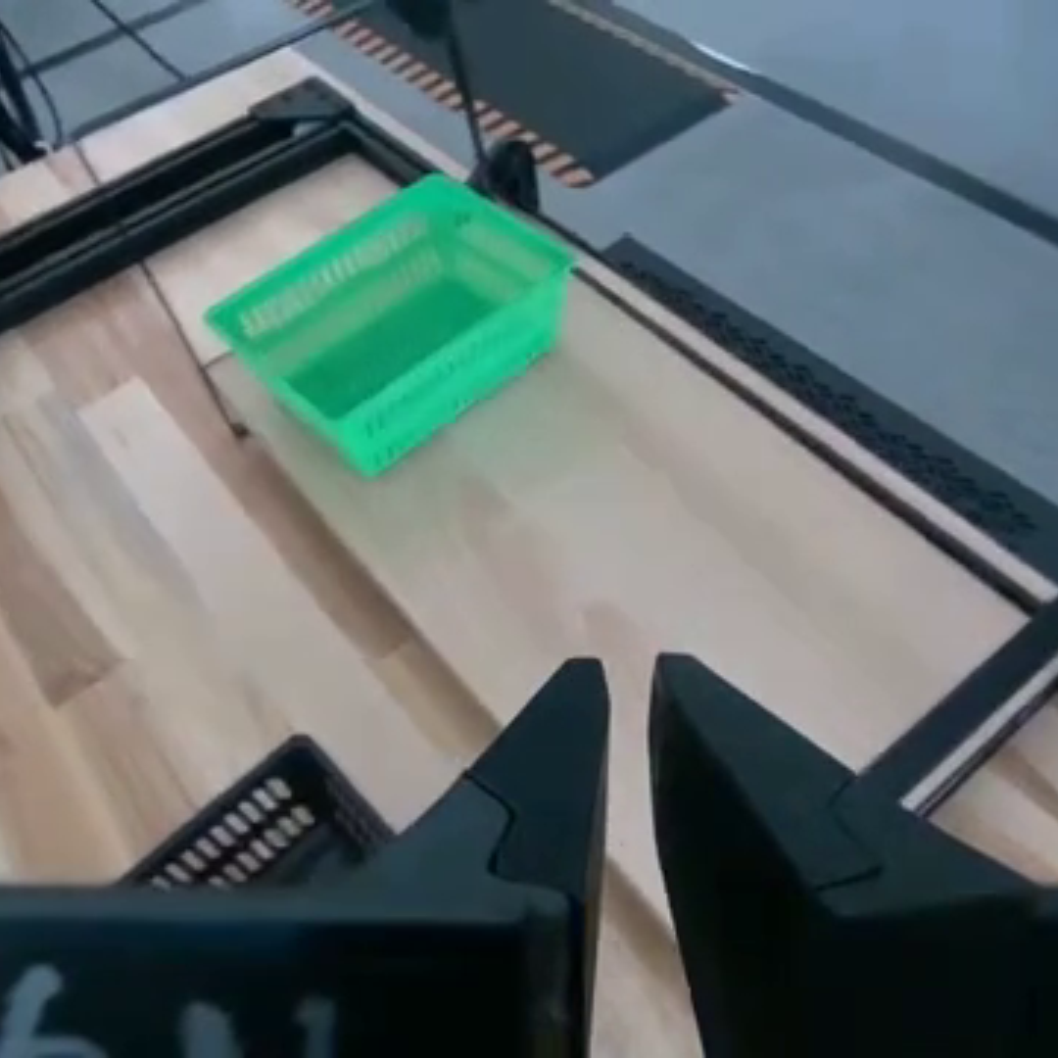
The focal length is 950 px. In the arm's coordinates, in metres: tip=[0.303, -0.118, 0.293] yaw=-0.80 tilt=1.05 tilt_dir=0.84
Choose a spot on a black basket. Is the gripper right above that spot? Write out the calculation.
Black basket: at (286, 827)
Going straight down, the gripper lands: below the picture
Error right in the picture ~ -0.151 m
Error up in the picture ~ 0.099 m
Picture right, in the arm's axes = (cos(yaw), sin(yaw)) = (cos(-0.80), sin(-0.80)) = (0.697, -0.717)
Picture up, in the arm's axes = (-sin(yaw), cos(yaw)) = (0.717, 0.697)
Move = error right * picture right + error up * picture up = -0.151 * (0.697, -0.717) + 0.099 * (0.717, 0.697) = (-0.034, 0.177) m
Goal = tip + move = (0.303, -0.118) + (-0.034, 0.177) = (0.269, 0.059) m
Length of the move = sqrt((-0.034)**2 + 0.177**2) = 0.180 m
Lined up (within 0.02 m)? 0.180 >= 0.02, so no
